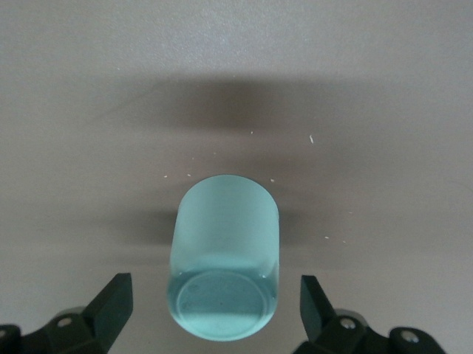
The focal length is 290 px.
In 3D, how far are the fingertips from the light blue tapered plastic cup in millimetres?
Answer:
Approximately 29 millimetres
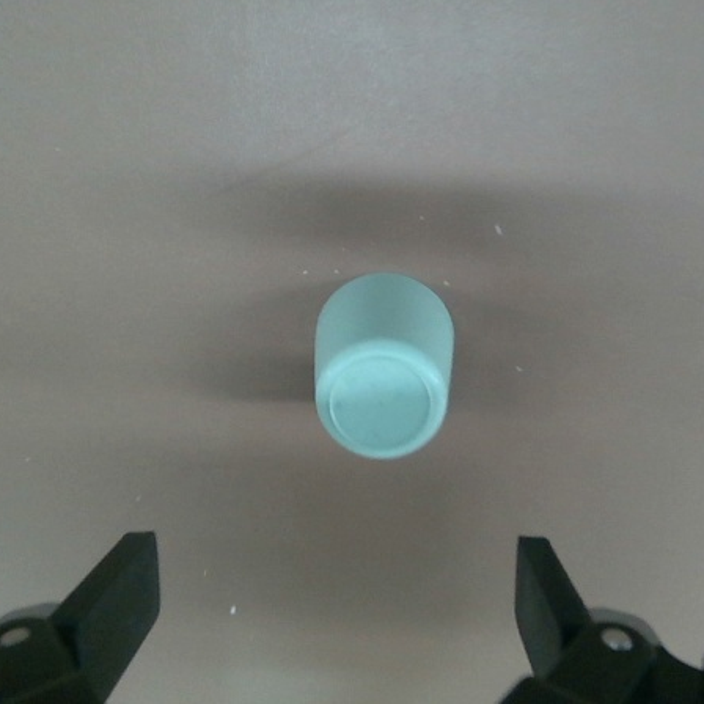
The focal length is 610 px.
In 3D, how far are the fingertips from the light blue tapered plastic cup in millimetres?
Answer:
Approximately 119 millimetres
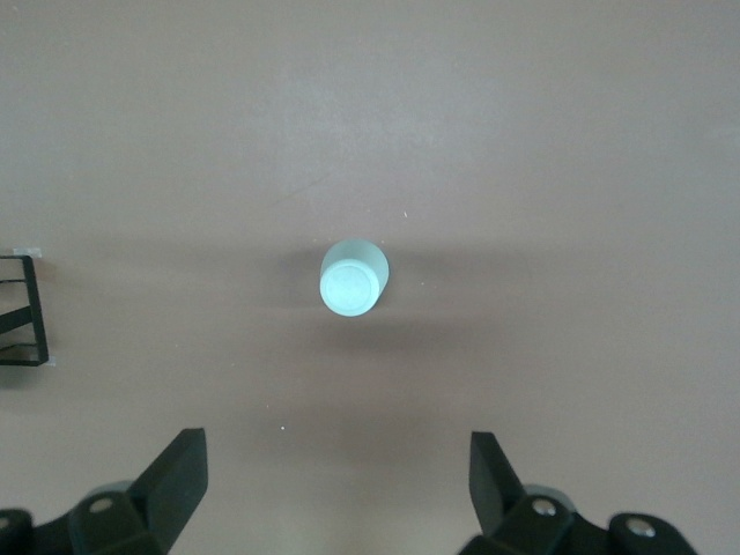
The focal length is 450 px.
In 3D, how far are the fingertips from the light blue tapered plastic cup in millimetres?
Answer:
Approximately 263 millimetres
